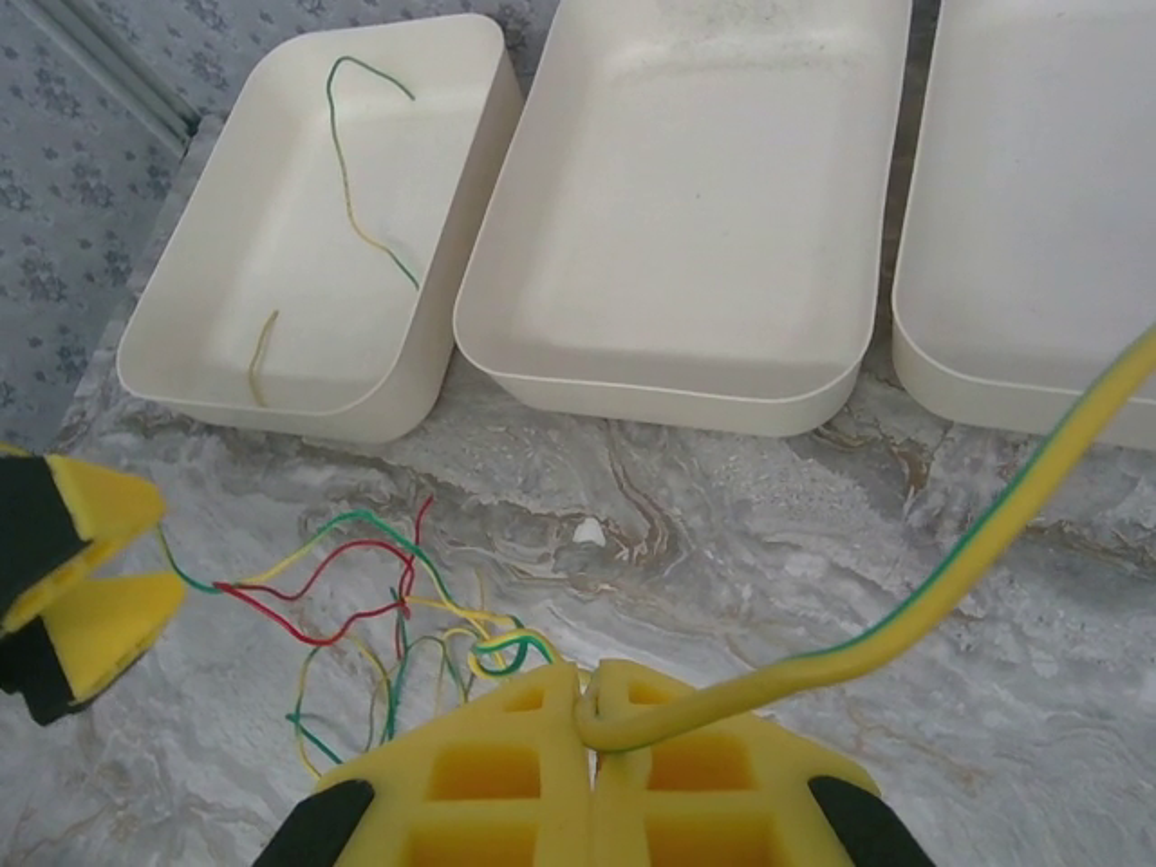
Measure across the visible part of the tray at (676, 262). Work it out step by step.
Physical size ~ 25.9 cm
Opposite edges: (501, 177), (881, 223)
Size in pixels = sqrt((881 - 501)**2 + (223 - 177)**2) = 383 px
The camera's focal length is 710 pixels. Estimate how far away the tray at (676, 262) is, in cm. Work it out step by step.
Distance = focal length * physical size / size in pixels = 710 * 25.9 / 383 = 48.0 cm
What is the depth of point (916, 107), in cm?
49.3
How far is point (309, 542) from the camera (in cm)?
51.3
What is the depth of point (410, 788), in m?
0.06
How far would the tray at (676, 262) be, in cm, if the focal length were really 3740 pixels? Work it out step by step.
Distance = focal length * physical size / size in pixels = 3740 * 25.9 / 383 = 252.9 cm
